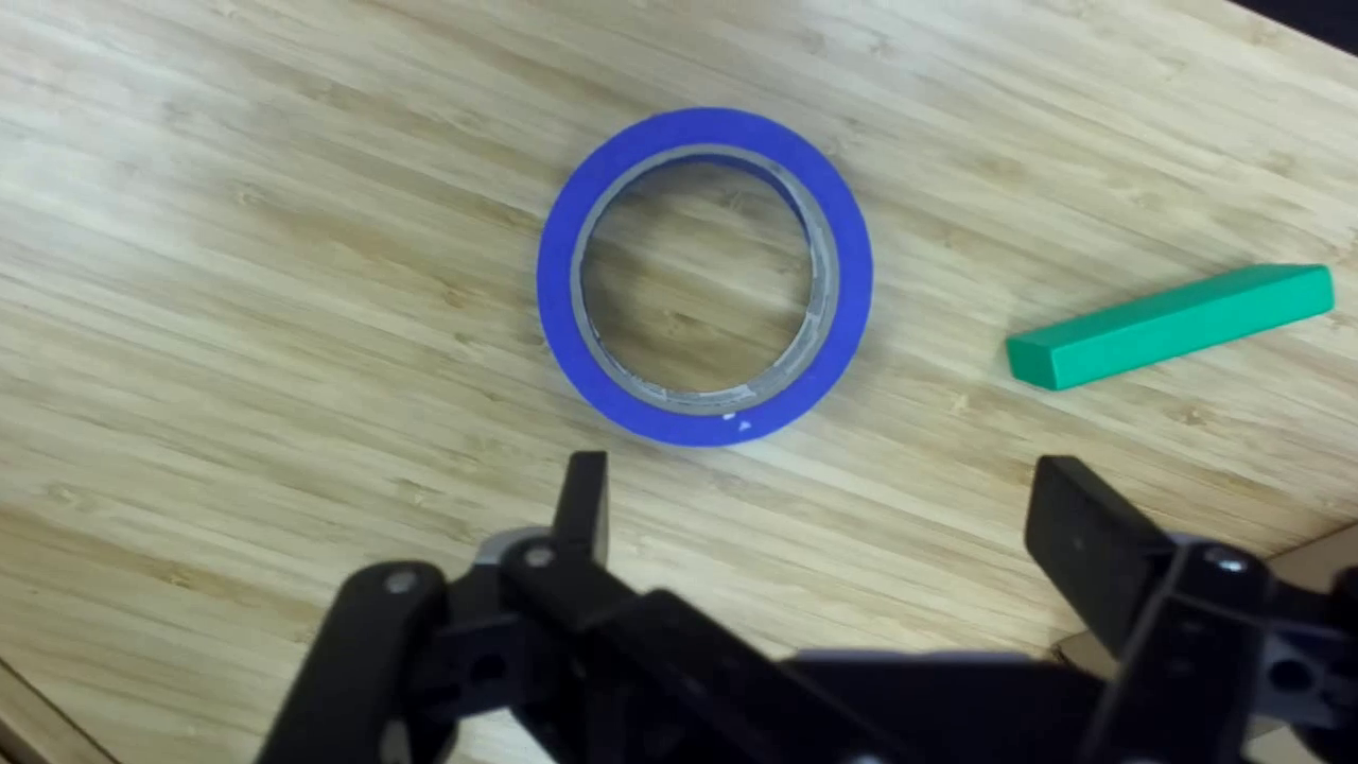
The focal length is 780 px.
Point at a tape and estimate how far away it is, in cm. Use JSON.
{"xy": [724, 136], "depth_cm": 22.8}
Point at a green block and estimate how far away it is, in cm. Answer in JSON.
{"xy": [1256, 298], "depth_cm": 24.2}
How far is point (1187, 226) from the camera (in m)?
0.264
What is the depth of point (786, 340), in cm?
26.3
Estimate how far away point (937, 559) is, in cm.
28.2
